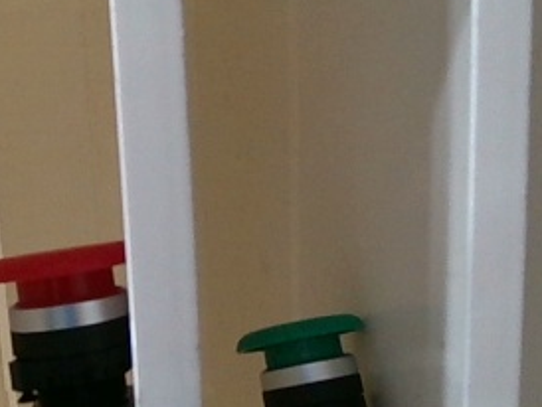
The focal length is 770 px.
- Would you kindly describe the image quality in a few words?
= Soft, slightly blurry and low-resolution.
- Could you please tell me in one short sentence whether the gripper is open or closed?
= I can't tell, because no gripper is clearly visible in the photo.
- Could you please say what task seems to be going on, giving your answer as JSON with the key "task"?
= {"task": "unclear, possibly handling or pressing push buttons"}
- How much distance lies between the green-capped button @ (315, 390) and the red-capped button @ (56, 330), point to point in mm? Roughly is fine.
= 75
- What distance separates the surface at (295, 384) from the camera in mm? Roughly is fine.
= 219
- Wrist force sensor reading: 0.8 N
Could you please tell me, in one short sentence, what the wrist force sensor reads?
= The wrist force sensor reads 0.8 N.
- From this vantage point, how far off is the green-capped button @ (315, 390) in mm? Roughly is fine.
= 219
